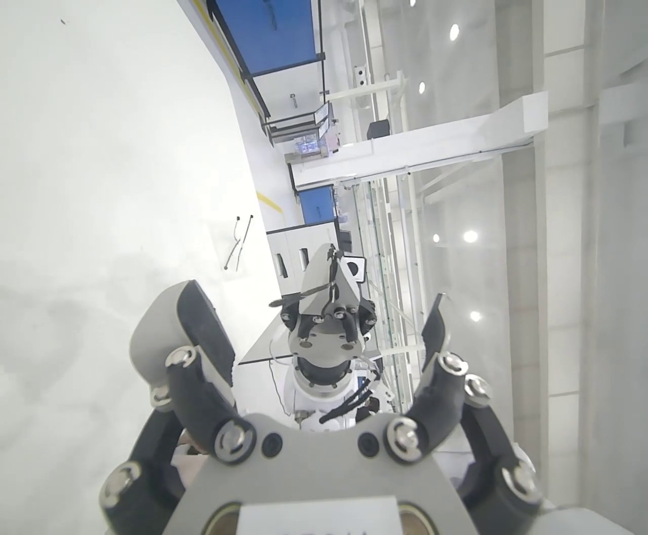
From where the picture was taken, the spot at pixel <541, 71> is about 2.25 m away.
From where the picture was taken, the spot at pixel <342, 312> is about 0.18 m away.
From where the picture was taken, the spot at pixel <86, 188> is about 0.17 m away.
